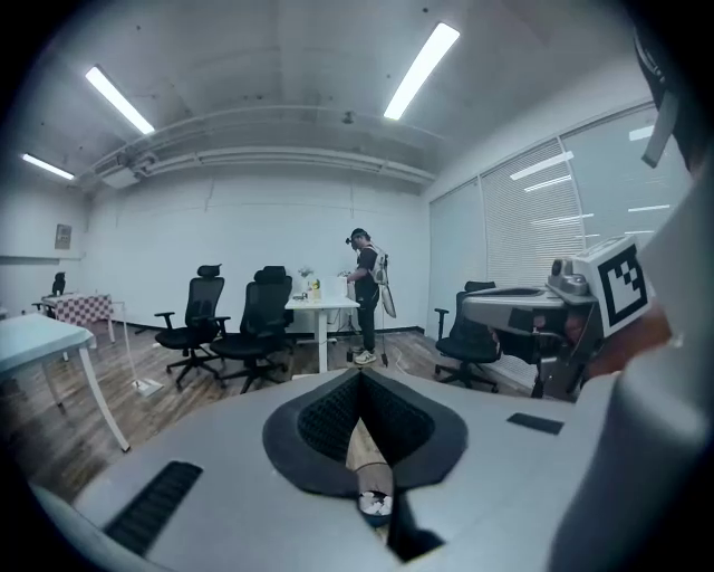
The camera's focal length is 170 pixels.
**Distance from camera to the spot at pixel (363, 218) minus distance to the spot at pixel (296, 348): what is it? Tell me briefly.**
By about 0.52 metres.

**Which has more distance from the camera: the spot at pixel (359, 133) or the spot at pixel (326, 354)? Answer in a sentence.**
That would be the spot at pixel (359, 133).

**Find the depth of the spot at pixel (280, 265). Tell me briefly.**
Estimated at 2.37 metres.

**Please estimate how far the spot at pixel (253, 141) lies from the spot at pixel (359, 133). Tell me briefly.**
Around 1.79 metres.

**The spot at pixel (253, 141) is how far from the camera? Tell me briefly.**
About 2.05 metres.

